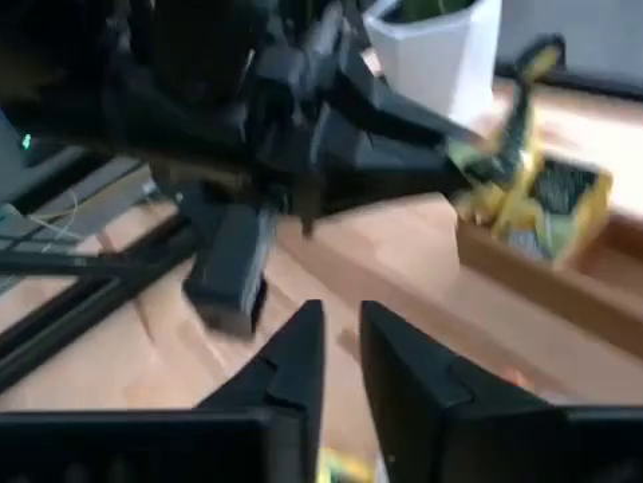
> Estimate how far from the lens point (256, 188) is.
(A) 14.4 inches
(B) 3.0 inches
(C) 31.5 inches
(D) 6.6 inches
(D)
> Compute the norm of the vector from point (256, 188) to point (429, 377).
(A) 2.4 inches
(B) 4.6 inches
(B)
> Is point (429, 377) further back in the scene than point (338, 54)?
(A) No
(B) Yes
(A)
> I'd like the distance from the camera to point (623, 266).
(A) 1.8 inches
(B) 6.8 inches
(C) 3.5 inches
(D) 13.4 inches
(D)
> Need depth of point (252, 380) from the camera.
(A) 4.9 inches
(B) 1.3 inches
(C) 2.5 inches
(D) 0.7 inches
(C)
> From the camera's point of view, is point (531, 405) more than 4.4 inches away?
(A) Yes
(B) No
(B)
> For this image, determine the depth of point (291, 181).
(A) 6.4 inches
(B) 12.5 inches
(A)
